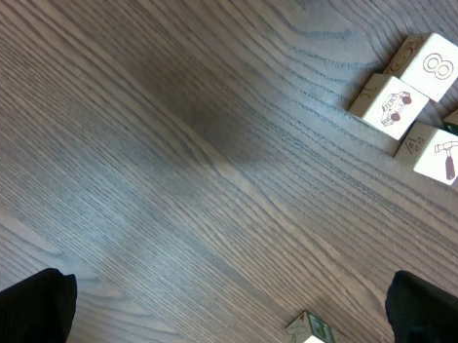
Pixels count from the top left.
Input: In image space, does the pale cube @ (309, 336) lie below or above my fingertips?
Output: below
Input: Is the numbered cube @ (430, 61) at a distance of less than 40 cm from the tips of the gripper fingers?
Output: yes
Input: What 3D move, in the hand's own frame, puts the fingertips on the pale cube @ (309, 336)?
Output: 7.6 cm to the right, 16.5 cm down and 10.8 cm forward
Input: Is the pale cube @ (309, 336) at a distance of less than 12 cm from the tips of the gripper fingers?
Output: no
